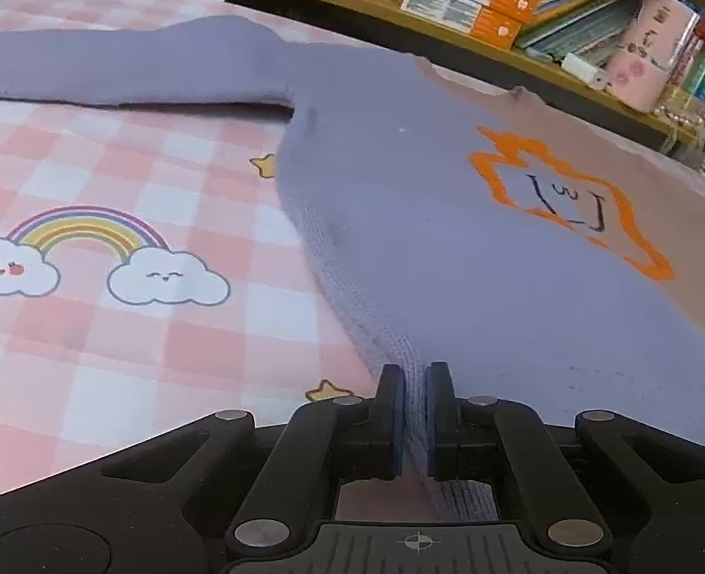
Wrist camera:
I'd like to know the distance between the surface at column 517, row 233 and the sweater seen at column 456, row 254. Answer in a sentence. It comes to 4.6 centimetres.
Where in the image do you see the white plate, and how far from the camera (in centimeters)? This photo doesn't show any white plate.
